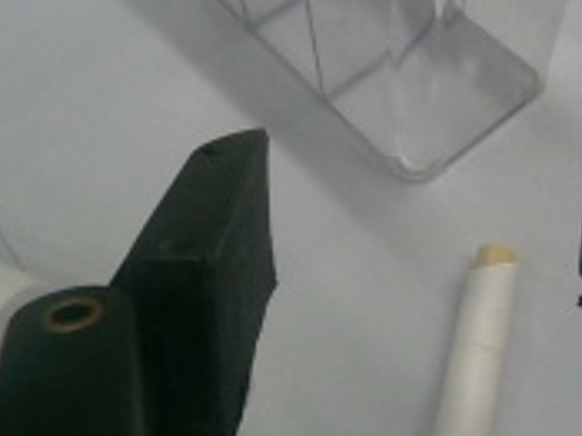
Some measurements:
- distance camera to the slim white stick at 467,404 (cm): 17
- line length the spot at 98,208 to the slim white stick at 467,404 (cm): 12
- the spot at 98,208 distance to camera (cm): 22
- straight-line distance the spot at 48,121 to the spot at 477,324 (cm): 15
- the spot at 4,34–the spot at 257,21 distance (cm): 10
